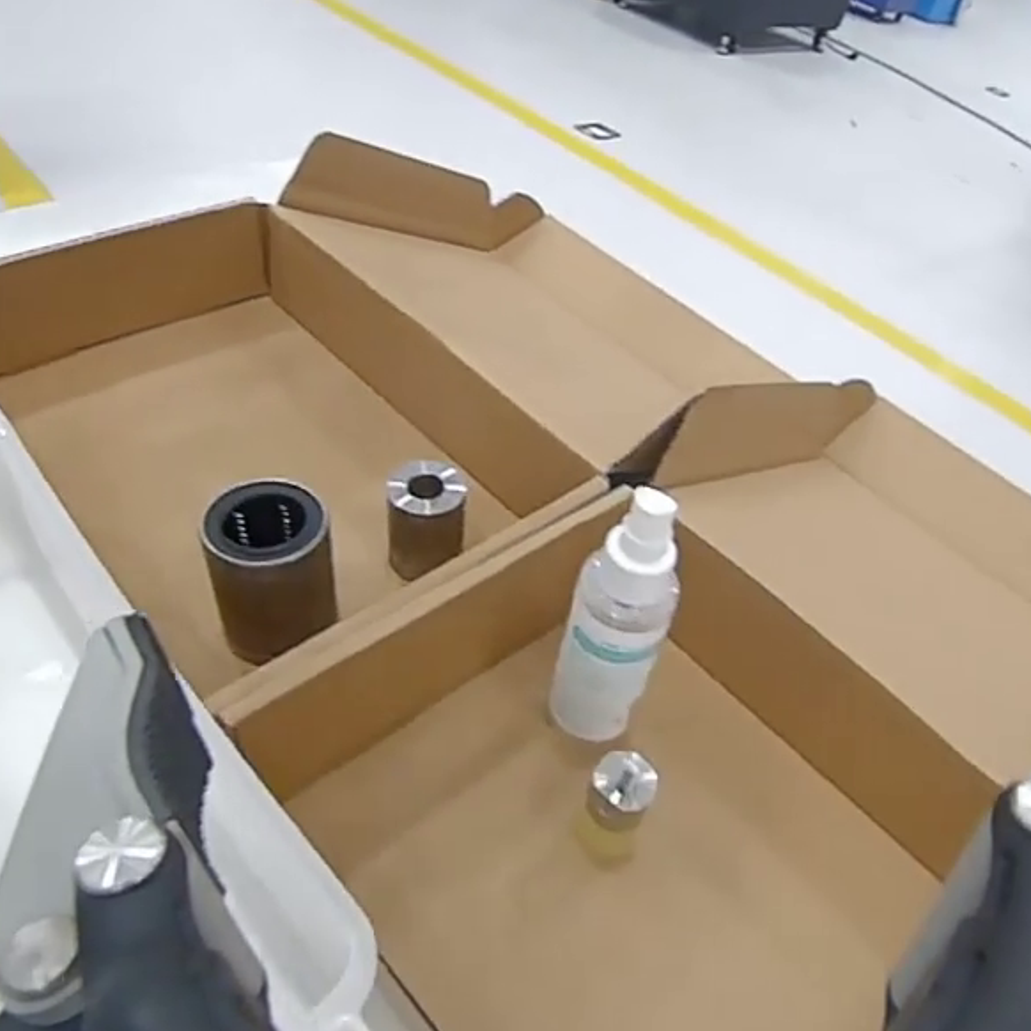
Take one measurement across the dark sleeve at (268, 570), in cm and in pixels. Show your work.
True size: about 4.9 cm
Opposite edges: (212, 584), (333, 556)
Size in the image = sqrt((333 - 212)^2 + (584 - 556)^2) = 124 px
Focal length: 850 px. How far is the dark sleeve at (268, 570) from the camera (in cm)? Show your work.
Depth = focal length * true size / size in the image = 850 * 4.9 / 124 = 33.6 cm
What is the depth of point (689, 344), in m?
0.645
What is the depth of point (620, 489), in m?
0.411
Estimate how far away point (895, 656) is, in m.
0.382
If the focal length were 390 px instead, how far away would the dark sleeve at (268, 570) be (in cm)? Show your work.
Depth = focal length * true size / size in the image = 390 * 4.9 / 124 = 15.4 cm
